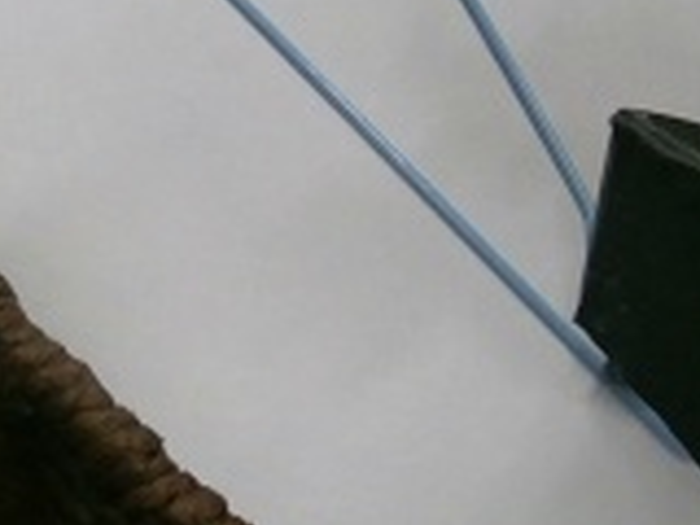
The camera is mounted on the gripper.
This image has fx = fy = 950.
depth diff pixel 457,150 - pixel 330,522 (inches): 3.6
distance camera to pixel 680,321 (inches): 4.1
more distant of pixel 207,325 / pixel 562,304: pixel 562,304
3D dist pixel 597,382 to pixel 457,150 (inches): 3.6
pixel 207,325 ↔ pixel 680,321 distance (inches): 6.8
